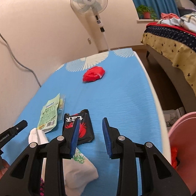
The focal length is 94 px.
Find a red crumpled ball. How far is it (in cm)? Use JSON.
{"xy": [94, 73], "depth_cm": 30.2}
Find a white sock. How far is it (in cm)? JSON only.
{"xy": [75, 165], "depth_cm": 11.0}
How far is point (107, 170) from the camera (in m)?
0.111
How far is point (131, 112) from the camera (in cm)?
17.2
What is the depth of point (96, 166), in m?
0.122
